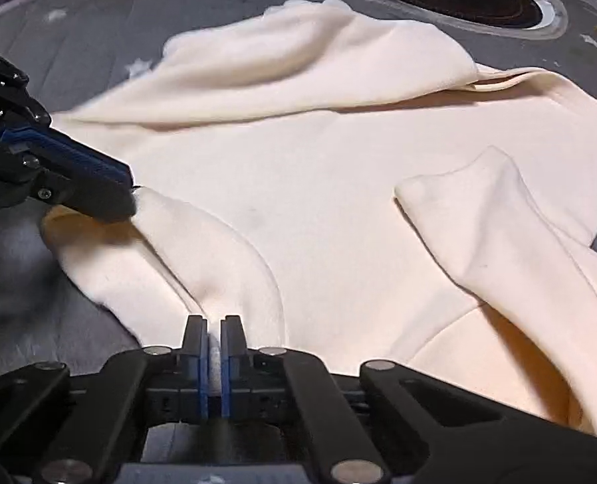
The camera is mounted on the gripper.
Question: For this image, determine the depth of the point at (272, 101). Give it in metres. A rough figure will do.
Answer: 0.29 metres

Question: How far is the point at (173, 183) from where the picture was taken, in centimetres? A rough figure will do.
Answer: 24 centimetres

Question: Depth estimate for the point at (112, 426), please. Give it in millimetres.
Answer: 68 millimetres

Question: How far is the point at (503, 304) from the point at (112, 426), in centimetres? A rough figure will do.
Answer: 16 centimetres

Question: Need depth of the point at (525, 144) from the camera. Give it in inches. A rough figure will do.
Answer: 11 inches

